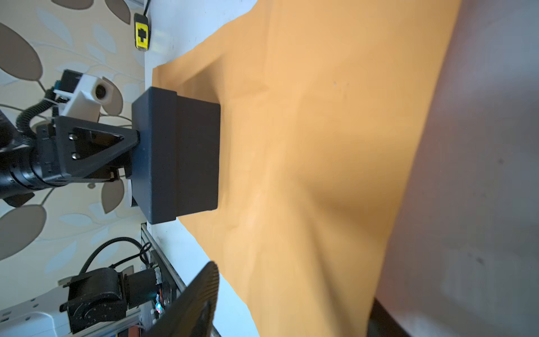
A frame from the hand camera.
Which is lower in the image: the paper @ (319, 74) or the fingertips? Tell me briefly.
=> In the image, the fingertips appear lower than the paper @ (319, 74).
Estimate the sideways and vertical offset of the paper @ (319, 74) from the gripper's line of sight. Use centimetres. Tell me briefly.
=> Move 2.6 centimeters right and 8.3 centimeters up.
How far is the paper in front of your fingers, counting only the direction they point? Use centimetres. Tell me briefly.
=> 6.4 centimeters or so.
